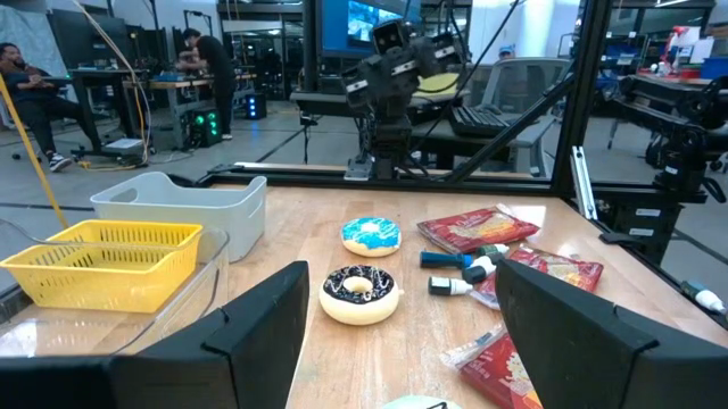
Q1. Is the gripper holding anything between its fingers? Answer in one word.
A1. No

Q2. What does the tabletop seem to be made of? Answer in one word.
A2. Wood

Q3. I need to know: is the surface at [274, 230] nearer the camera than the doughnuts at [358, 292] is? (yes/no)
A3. No.

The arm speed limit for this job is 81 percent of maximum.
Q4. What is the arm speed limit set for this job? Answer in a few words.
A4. 81 percent of maximum

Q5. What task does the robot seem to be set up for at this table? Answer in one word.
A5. Sorting

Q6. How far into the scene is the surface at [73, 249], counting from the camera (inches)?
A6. Approximately 16.4 inches.

